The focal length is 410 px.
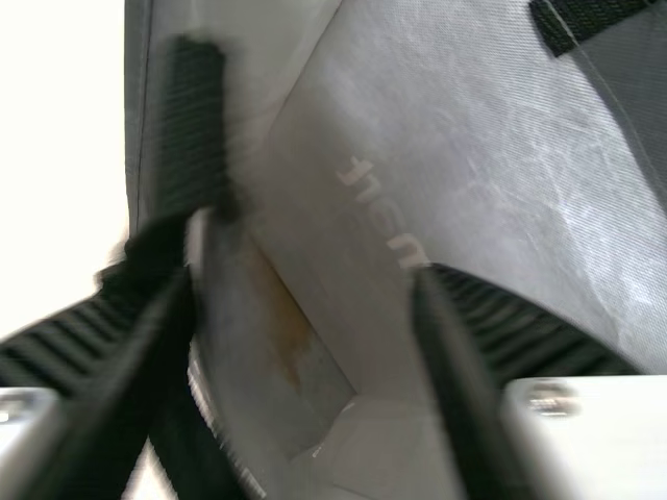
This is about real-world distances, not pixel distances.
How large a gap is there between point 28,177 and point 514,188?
1.418 ft

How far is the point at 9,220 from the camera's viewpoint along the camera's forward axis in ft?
1.24

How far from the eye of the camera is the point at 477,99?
21.7 centimetres

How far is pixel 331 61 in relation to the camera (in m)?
0.27

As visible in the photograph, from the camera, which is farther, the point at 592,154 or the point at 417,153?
the point at 417,153

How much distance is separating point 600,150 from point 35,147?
47.6cm

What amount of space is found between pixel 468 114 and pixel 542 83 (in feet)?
0.14

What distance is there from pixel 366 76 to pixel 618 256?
178 mm

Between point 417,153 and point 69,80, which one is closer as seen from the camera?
point 417,153

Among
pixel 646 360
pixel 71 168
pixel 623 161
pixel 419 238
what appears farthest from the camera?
pixel 71 168

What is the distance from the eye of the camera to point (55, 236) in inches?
15.34

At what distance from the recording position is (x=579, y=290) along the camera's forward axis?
23.0 centimetres

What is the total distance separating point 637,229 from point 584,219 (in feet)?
0.08

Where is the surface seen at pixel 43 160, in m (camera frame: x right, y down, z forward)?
(-0.290, -0.088, 0.404)

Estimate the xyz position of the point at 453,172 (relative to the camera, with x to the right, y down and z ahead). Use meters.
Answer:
(0.072, -0.047, 0.248)

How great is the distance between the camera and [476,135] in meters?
0.23

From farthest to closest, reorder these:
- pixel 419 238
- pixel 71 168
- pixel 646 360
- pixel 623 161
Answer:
pixel 71 168 > pixel 419 238 > pixel 646 360 > pixel 623 161

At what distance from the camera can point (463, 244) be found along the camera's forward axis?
26.9cm

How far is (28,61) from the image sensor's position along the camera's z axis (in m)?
0.42

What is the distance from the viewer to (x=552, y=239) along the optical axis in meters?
0.23

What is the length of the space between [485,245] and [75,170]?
15.75 inches

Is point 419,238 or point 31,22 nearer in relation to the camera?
point 419,238

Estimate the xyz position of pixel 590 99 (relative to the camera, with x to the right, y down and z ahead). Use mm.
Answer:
(110, -65, 175)
